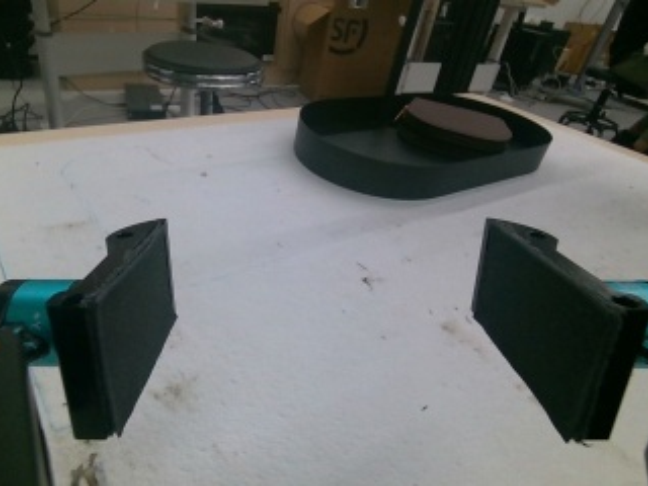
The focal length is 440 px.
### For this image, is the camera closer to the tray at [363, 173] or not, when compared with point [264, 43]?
Yes

